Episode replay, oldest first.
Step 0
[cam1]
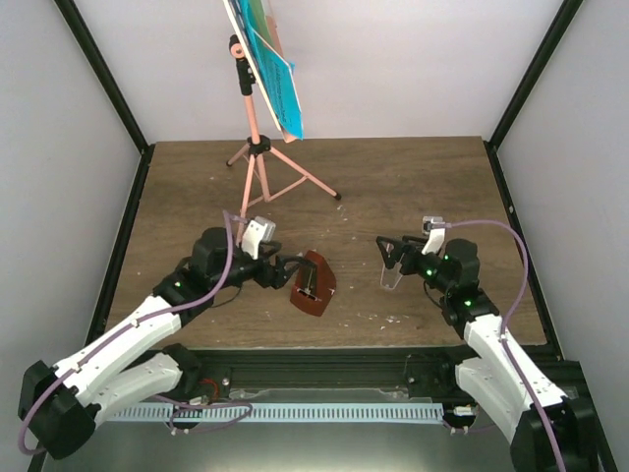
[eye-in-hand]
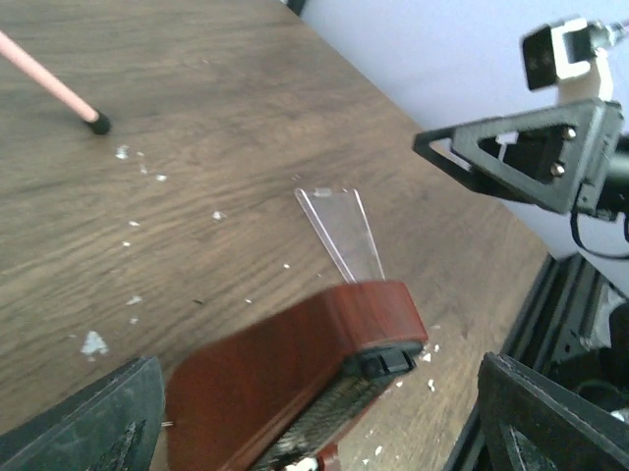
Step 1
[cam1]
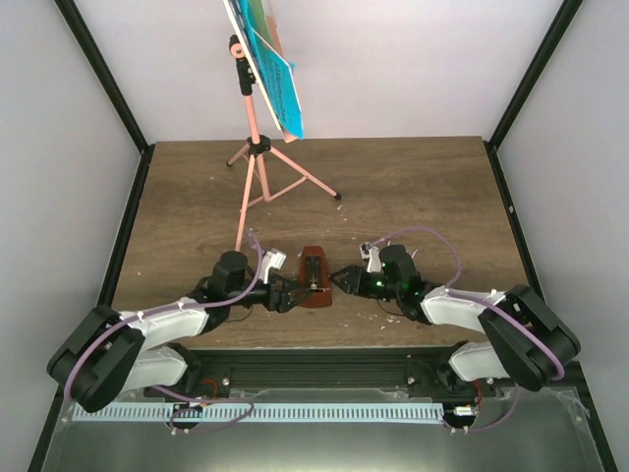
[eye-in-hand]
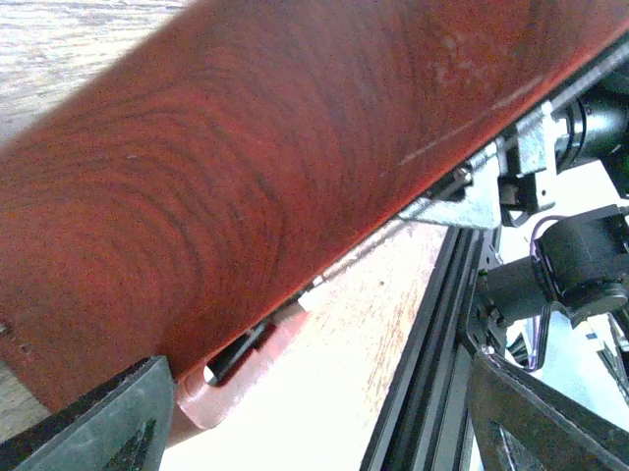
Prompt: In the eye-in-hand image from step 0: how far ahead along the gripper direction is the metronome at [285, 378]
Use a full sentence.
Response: The approach depth from the fingertips to the metronome at [285, 378] is about 3.9cm.

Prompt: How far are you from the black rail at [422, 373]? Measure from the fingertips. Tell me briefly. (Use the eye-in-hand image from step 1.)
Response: Distance from the fingertips to the black rail at [422, 373]: 23.5cm.

